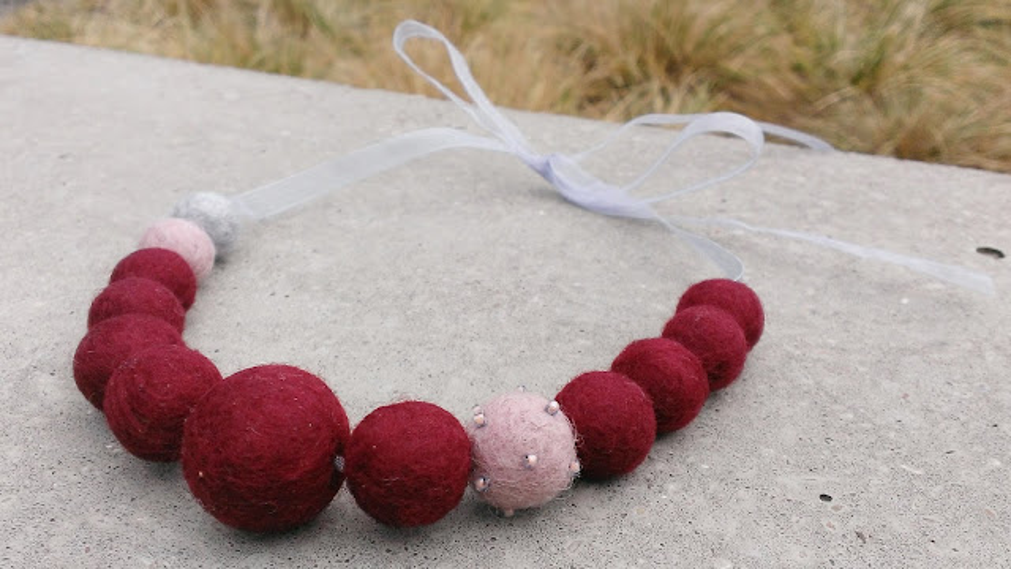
the dark red felt ball at (266, 448) depth estimate: 31.4 cm
the ribbon bow at (574, 173) depth estimate: 48.0 cm
the ribbon tail at (869, 252) depth estimate: 43.6 cm
the light pink felt ball at (520, 451) depth estimate: 33.0 cm
